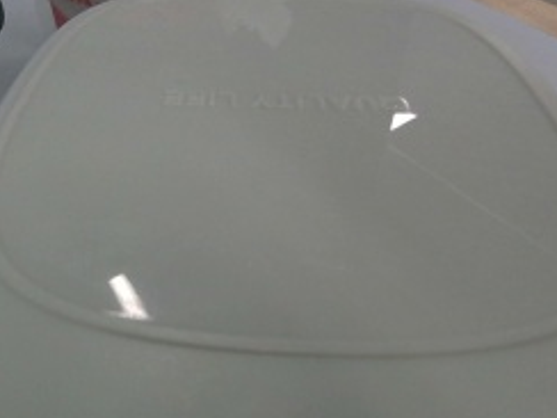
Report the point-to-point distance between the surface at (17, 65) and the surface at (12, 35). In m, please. 0.037 m
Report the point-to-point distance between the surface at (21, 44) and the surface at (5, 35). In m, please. 0.018 m
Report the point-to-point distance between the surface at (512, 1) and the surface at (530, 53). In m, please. 0.120 m
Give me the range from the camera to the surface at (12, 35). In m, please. 0.298 m
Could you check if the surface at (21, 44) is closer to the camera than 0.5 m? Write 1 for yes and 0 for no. 1
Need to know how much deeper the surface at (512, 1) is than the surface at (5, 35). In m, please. 0.108 m
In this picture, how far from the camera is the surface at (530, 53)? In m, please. 0.311 m
